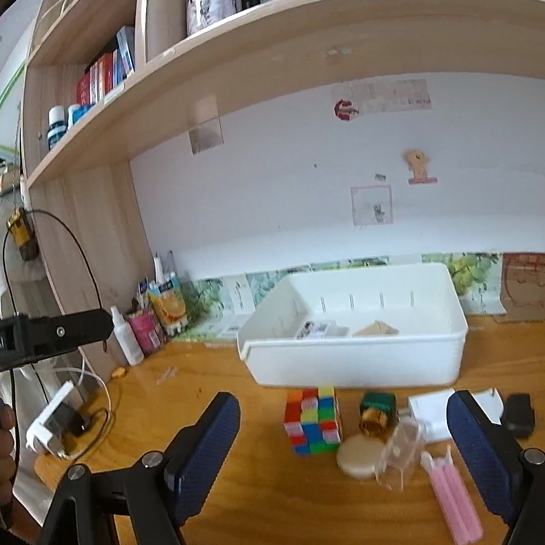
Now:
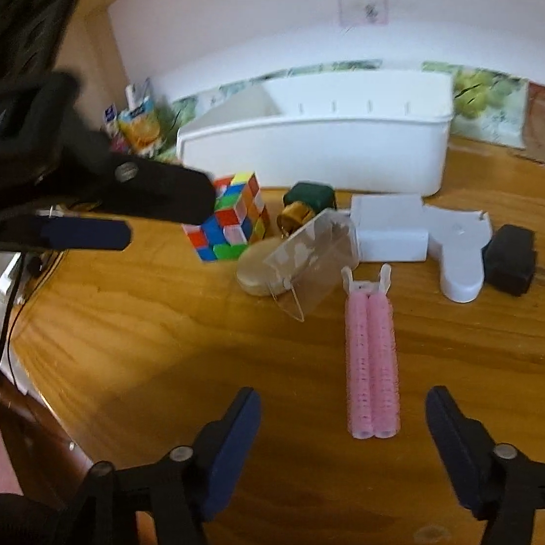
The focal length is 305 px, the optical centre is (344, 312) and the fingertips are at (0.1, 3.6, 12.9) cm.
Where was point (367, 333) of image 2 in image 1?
[450, 490]
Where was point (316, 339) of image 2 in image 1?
[414, 500]
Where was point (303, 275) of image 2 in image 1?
[395, 462]
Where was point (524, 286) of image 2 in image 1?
[530, 434]
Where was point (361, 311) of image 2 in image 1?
[443, 479]
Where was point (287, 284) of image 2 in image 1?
[384, 469]
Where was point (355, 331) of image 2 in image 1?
[443, 491]
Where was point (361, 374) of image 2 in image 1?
[455, 512]
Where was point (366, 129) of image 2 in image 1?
[407, 347]
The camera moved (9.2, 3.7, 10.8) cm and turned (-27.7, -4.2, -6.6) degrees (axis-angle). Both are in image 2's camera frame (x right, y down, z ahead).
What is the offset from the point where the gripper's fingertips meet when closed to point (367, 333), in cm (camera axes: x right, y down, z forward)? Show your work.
Same point in image 1: (450, 490)
Lens distortion: too large to triangulate
Depth by eye ≈ 17.2 cm
Right of the camera = (x - centre x) · depth / focal length = (367 - 344) · 17.2 / 305 = 1.3 cm
Down from the camera = (y - centre y) · depth / focal length = (333 - 312) · 17.2 / 305 = 1.2 cm
Offset = (right, down, depth) - fingertips = (1.3, 1.2, 17.2) - (0.1, 3.6, 12.9) = (1.2, -2.4, 4.3) cm
Would closing now pinch that exact spot? no
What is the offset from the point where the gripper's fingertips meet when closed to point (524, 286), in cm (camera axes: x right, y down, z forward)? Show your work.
Same point in image 1: (530, 434)
Lens distortion: too large to triangulate
Depth by eye ≈ 18.1 cm
Right of the camera ≈ 12.3 cm
Down from the camera ≈ -1.8 cm
Offset = (right, down, depth) - fingertips = (12.3, -1.8, 18.1) - (0.1, 3.6, 12.9) = (12.2, -5.4, 5.2) cm
Would closing now pinch that exact spot? no
